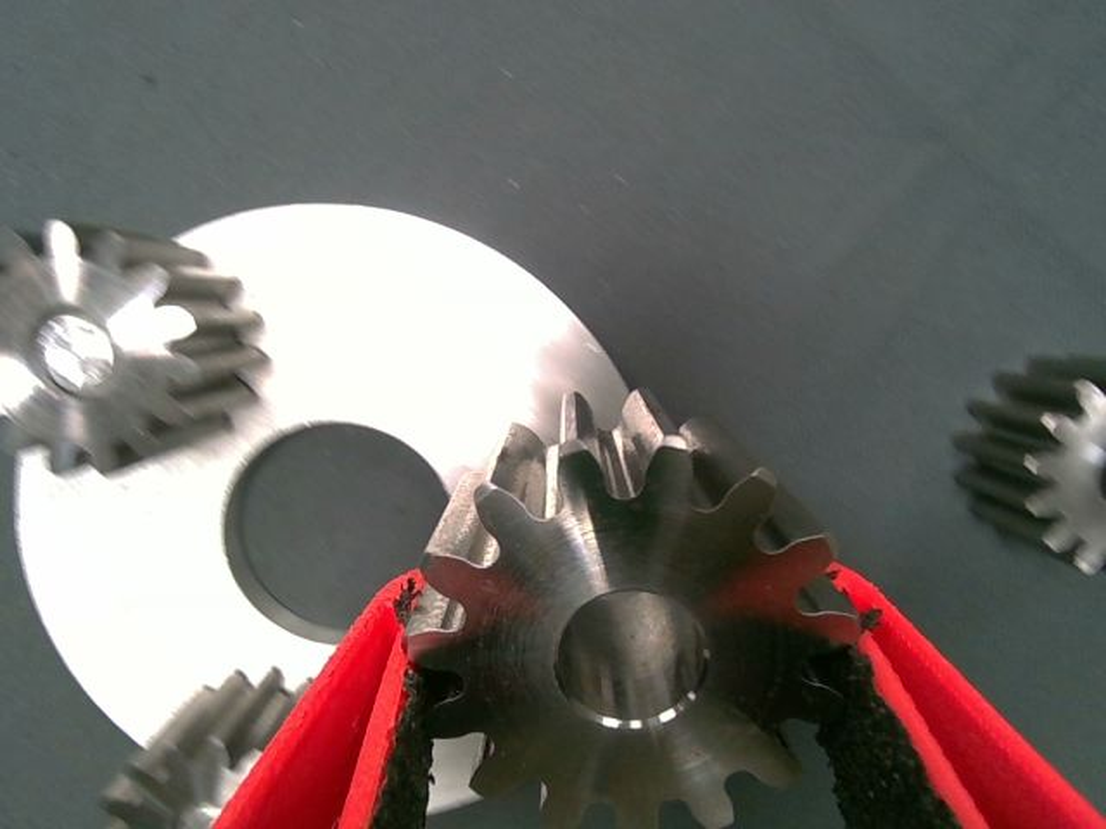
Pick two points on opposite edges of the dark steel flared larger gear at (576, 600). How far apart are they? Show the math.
True span ≈ 4.7 cm
Edges: (438, 530), (807, 719)
Apparent span = sqrt((807 - 438)^2 + (719 - 530)^2) = 415 px
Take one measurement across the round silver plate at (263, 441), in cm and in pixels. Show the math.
True span ≈ 12.5 cm
Edges: (45, 628), (489, 248)
Apparent span = sqrt((489 - 45)^2 + (628 - 248)^2) = 584 px
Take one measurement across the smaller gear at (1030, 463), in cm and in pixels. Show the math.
True span ≈ 4.0 cm
Edges: (1030, 361), (1030, 537)
Apparent span = 537 - 361 = 176 px
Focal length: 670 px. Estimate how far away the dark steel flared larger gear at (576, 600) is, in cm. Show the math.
Distance = focal length * true span / apparent span = 670 * 4.7 / 415 = 7.6 cm
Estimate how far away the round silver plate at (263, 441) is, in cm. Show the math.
Distance = focal length * true span / apparent span = 670 * 12.5 / 584 = 14.3 cm
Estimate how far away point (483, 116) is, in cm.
13.9
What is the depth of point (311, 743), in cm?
6.5
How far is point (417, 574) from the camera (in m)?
0.085
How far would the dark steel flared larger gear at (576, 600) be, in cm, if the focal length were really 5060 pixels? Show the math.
Distance = focal length * true span / apparent span = 5060 * 4.7 / 415 = 57.3 cm
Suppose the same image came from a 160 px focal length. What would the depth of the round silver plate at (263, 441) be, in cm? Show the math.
Distance = focal length * true span / apparent span = 160 * 12.5 / 584 = 3.4 cm
